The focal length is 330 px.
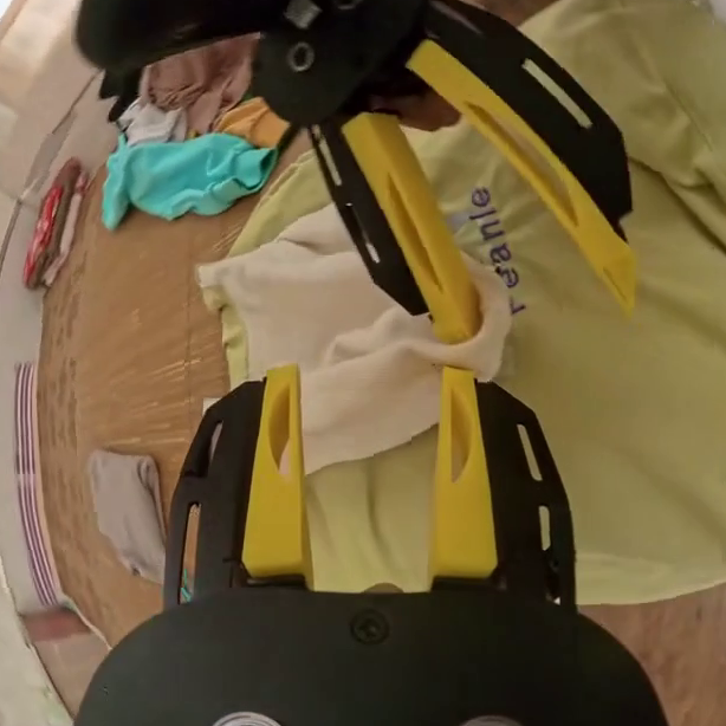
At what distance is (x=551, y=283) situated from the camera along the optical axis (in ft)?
0.697

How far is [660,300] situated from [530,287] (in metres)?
0.094

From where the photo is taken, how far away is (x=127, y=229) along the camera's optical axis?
0.753 m

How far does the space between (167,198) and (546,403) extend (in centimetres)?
73.6

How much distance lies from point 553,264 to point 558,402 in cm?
9.9

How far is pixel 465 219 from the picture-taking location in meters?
0.246

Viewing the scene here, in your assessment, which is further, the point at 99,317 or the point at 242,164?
the point at 99,317

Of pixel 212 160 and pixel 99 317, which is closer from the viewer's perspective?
pixel 212 160

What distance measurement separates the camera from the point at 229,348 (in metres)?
0.375

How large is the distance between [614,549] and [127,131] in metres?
1.054

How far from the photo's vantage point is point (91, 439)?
0.720 meters

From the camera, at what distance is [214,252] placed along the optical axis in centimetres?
48.2

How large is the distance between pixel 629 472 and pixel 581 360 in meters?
0.084

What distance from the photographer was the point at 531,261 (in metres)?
0.222

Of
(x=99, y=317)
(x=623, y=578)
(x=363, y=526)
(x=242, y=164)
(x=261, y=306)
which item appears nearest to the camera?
(x=623, y=578)

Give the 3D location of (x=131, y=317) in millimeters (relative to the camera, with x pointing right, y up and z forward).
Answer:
(-510, 102, 633)

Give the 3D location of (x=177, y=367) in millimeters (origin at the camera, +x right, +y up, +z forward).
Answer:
(-300, -5, 495)

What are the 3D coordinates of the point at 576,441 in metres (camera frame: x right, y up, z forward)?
(0.144, -0.053, 0.193)

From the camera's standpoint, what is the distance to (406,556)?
0.251m

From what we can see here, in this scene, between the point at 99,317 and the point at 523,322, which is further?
the point at 99,317

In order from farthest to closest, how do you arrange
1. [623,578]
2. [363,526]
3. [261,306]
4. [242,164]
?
[242,164]
[261,306]
[363,526]
[623,578]

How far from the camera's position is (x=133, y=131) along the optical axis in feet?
1.728

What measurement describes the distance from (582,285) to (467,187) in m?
0.117
